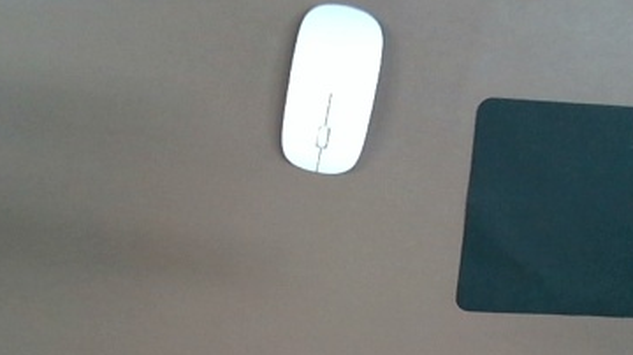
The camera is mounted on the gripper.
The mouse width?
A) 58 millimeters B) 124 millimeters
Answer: A
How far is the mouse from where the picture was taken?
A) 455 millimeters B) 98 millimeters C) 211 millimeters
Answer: A
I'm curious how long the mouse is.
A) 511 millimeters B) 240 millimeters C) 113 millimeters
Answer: C
